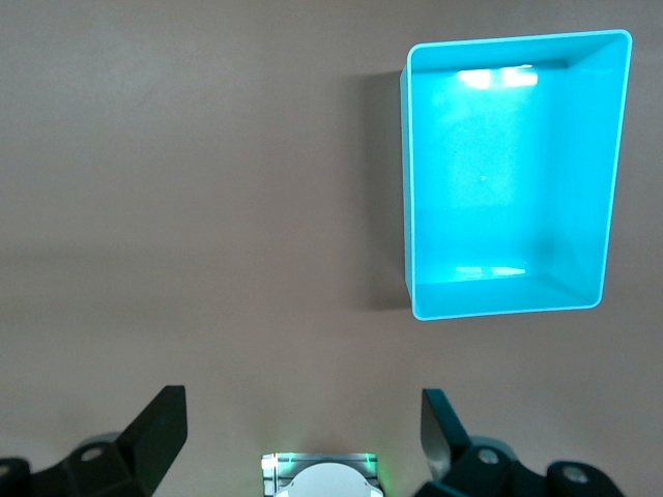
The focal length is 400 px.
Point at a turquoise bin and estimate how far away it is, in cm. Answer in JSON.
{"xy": [512, 119], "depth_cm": 54.2}
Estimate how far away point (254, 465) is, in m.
0.68
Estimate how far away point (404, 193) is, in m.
0.55
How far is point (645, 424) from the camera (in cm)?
67.1
